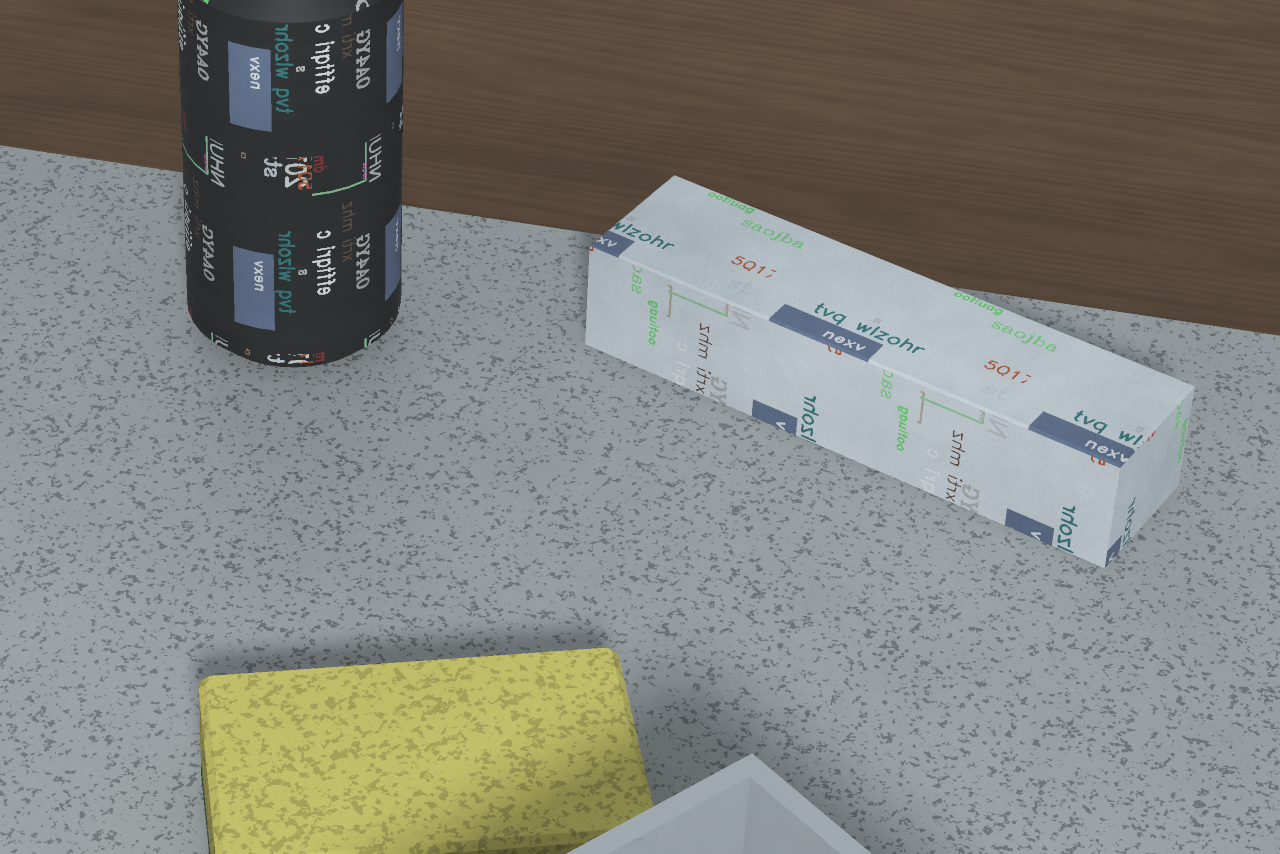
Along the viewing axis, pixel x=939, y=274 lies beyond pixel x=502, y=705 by 58.1 in.
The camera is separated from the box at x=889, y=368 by 44.8 in.
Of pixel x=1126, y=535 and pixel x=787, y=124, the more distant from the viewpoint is pixel x=787, y=124.
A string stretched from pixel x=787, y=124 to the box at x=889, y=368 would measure 59.0 in.
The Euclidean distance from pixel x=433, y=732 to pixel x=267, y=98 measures 8.4 in.
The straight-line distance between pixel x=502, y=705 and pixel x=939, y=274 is 59.1 in.
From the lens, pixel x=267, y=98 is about 44.1 in away.
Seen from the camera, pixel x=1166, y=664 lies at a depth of 43.2 in.
